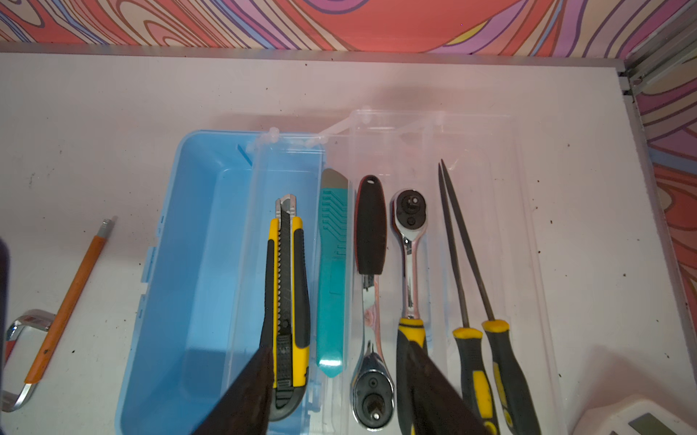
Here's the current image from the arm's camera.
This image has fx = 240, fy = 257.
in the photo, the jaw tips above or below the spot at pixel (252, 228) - below
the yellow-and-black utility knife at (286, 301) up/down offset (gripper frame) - down by 58mm
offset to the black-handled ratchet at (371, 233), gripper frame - right by 27mm, up by 1mm, forward by 85mm
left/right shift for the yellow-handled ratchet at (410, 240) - right by 55mm
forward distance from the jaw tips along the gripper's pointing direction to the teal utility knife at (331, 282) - 93mm
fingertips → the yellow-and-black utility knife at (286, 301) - 110mm
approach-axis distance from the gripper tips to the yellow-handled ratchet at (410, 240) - 83mm
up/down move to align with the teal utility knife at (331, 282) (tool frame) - down by 46mm
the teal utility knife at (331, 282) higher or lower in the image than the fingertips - higher
